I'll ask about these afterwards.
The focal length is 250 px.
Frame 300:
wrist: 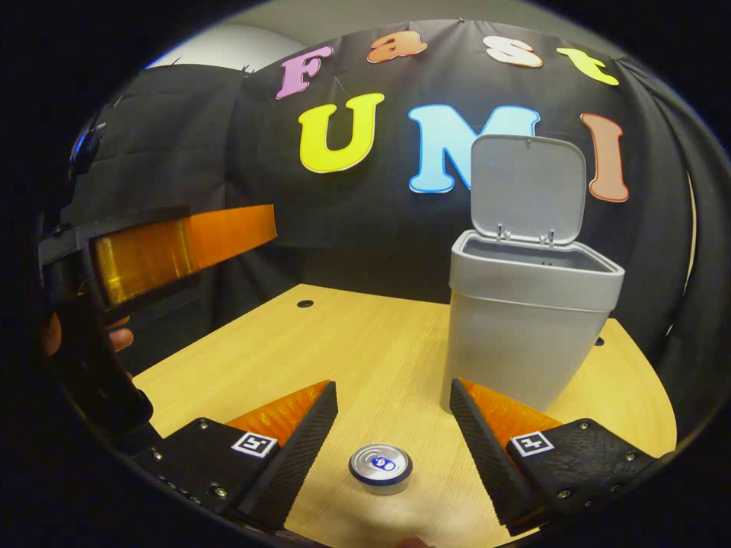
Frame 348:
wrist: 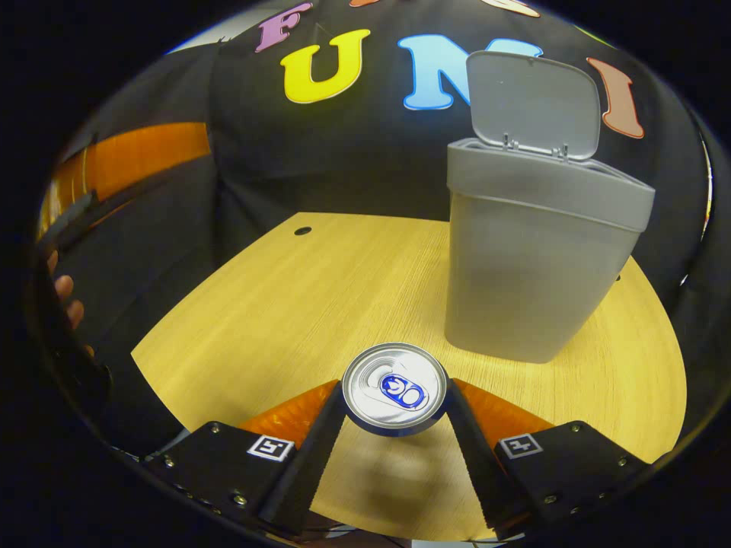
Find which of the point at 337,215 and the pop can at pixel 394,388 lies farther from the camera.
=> the point at 337,215
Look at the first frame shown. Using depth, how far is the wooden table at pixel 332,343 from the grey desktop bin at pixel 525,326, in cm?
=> 38 cm
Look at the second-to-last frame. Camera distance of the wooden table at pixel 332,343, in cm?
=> 49 cm
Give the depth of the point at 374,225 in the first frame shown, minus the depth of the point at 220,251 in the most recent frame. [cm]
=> -32 cm
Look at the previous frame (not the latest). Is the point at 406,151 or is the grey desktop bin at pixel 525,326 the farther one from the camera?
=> the point at 406,151
